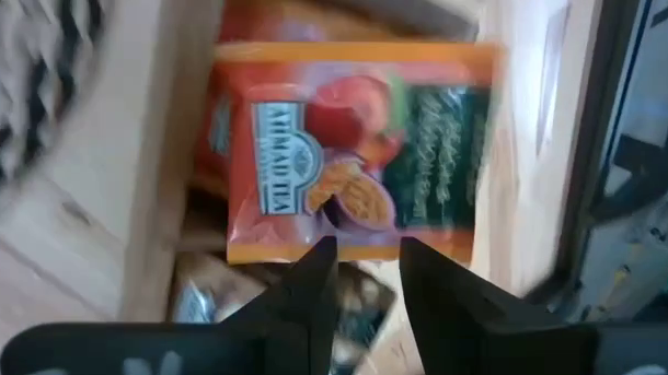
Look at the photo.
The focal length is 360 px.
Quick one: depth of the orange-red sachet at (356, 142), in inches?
4.0 in.
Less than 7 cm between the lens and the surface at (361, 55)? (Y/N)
N.
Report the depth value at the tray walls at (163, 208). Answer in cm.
14.6 cm.
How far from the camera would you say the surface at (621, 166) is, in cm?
32.3 cm.
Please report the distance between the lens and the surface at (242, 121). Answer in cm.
9.8 cm.
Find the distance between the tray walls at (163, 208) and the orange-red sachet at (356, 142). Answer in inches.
3.6 in.
